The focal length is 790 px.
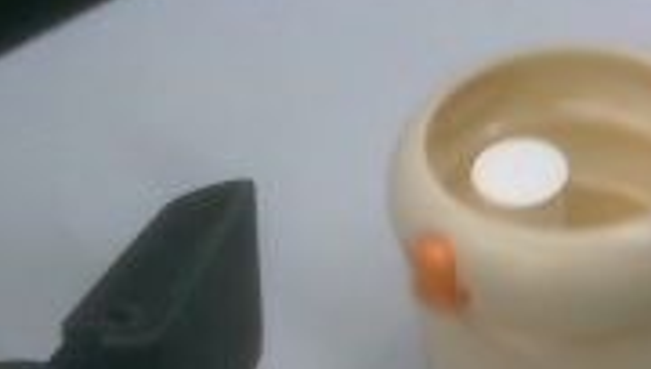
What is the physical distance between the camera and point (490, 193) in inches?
8.21

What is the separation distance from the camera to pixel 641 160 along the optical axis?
0.236 meters

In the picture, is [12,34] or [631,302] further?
[12,34]

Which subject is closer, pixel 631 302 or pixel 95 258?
pixel 631 302

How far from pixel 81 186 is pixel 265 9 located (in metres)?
0.164

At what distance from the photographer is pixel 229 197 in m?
0.094

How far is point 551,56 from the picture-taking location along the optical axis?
23.9 cm

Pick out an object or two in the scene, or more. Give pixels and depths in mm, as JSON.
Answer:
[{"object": "pot", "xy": [569, 251], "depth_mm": 182}, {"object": "white disc", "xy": [518, 171], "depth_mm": 214}]

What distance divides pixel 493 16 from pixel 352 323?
0.703 ft

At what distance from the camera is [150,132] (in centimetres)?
42.3

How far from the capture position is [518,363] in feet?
0.687

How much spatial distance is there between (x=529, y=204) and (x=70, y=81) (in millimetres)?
347

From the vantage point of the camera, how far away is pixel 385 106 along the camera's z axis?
1.298ft

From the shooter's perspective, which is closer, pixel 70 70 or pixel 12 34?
pixel 70 70

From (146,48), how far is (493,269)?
13.71 inches

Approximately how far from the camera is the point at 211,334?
0.269 ft

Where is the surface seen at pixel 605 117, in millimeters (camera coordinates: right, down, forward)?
(90, -21, 242)

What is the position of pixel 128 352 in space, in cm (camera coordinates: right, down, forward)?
(-1.6, 1.4, 6.9)
